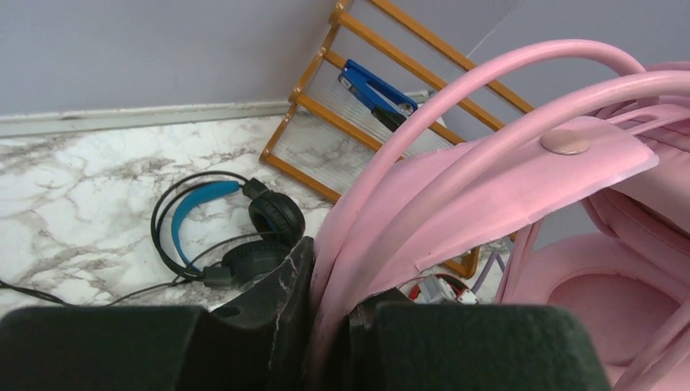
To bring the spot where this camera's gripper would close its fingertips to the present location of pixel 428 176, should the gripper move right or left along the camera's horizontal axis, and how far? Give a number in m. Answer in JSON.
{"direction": "right", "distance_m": 0.029}

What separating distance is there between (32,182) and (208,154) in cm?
24.7

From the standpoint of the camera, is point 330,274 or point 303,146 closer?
point 330,274

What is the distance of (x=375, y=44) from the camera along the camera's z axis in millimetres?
483

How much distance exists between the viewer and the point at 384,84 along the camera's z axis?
2.017 feet

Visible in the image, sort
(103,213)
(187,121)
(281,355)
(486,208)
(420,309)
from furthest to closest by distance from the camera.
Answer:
(187,121), (103,213), (486,208), (281,355), (420,309)

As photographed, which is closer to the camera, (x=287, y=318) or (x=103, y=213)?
(x=287, y=318)

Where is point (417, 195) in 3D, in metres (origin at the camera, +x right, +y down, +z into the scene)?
(0.017, -0.001, 0.087)

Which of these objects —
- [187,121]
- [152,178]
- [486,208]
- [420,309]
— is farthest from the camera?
[187,121]

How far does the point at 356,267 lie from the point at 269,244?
447mm

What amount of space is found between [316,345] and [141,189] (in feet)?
1.873

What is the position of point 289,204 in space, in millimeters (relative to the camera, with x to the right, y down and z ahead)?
(-93, 7, 554)

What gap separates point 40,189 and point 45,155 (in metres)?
0.056

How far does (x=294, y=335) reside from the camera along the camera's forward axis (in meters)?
0.079

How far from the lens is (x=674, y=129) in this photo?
9.9cm

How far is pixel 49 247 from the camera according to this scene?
18.76 inches

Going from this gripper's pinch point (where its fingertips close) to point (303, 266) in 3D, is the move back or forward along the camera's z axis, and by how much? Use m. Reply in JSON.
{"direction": "back", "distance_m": 0.042}

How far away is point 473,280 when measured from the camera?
30.35 inches

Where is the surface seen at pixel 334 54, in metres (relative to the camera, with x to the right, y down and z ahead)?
(-0.024, -0.253, 0.615)

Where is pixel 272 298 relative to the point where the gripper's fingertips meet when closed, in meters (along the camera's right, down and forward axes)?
(-0.011, 0.005, -0.066)

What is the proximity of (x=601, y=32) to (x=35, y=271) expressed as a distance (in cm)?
99.0

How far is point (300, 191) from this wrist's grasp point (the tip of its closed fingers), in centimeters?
53.7

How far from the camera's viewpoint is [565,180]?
85mm

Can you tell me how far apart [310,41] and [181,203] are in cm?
34.9

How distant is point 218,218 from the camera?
0.590 metres

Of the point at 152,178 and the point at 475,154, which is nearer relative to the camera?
the point at 475,154

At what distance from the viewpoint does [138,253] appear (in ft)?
1.705
